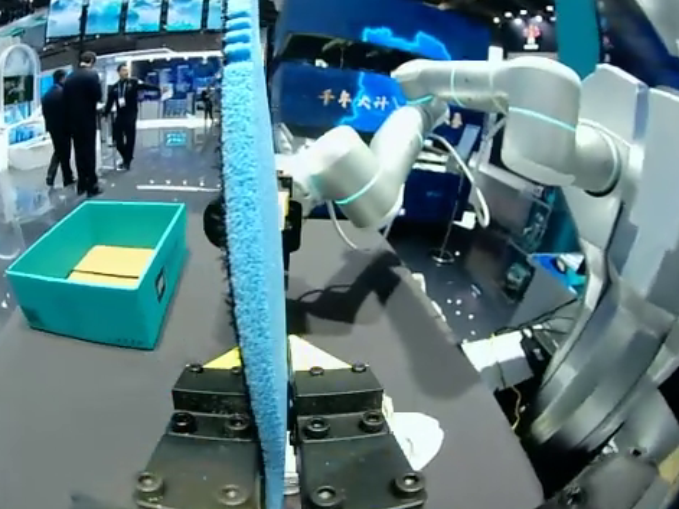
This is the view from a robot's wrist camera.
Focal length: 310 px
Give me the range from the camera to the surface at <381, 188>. Around 49.9 centimeters.
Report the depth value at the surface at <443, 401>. Maybe 47.3 centimeters.
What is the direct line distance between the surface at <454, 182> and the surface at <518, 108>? About 257.6 centimeters.
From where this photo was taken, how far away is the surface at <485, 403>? That's 47.2 centimeters.
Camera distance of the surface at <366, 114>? Maybe 249.6 centimeters.
